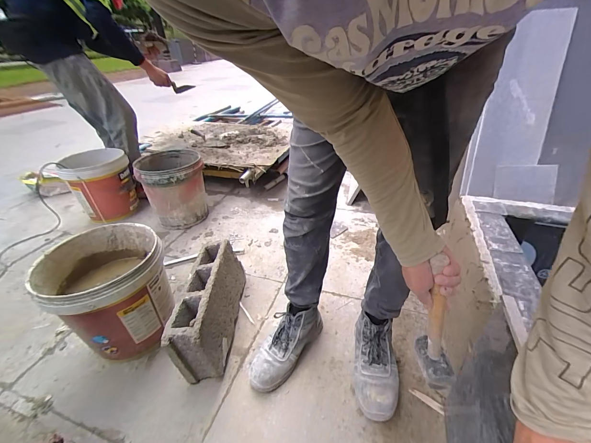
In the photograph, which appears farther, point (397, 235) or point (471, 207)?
point (471, 207)

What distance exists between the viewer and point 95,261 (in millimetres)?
882

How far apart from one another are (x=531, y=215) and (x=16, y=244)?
7.322ft

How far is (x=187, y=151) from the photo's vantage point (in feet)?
4.710

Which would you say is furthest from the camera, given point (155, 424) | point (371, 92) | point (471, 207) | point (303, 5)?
point (471, 207)

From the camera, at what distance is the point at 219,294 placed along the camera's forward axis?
0.832 metres

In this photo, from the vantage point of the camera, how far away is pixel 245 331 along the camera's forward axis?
3.002 ft

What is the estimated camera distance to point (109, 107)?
1392 mm

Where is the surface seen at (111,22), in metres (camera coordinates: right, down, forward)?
(-0.821, -0.889, 1.228)

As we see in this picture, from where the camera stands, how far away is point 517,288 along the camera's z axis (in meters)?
0.589

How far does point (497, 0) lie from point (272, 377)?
804 mm

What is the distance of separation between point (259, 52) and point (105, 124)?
1.532 meters

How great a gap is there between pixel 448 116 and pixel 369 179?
7.59 inches

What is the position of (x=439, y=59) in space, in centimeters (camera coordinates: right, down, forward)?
(12.4, -14.0, 23.7)

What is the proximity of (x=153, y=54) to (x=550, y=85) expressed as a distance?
1.945m

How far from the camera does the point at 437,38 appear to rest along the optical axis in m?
0.211

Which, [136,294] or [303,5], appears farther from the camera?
[136,294]

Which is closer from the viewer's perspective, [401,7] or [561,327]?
[401,7]

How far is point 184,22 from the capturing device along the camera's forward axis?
225 millimetres

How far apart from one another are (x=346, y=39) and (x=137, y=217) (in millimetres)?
1578

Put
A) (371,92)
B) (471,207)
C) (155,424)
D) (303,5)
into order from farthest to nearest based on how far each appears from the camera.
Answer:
(471,207) → (155,424) → (371,92) → (303,5)

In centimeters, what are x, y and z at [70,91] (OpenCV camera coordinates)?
(-108.8, -63.0, 133.1)

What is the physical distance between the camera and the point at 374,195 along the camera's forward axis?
43.6 centimetres
